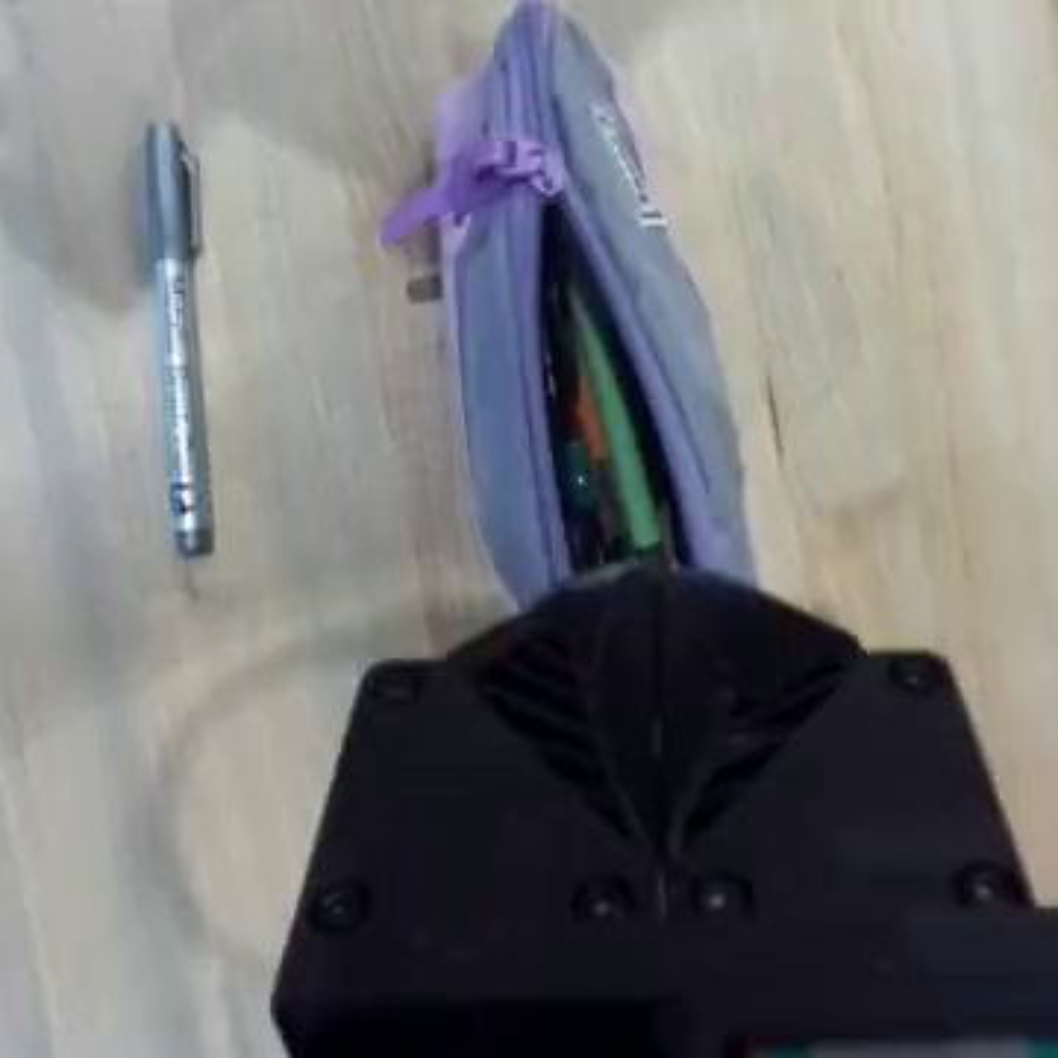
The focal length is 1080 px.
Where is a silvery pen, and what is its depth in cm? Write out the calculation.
Pixel: (177, 336)
Endpoints: (166, 123), (194, 558)
Apparent size = √((194 - 166)² + (558 - 123)²) = 436 px
Actual size ≈ 14.3 cm
Depth = focal length · actual size / apparent size = 1080 · 14.3 / 436 = 35.4 cm
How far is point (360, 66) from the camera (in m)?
0.371
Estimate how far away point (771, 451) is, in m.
0.393
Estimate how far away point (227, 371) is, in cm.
36.4
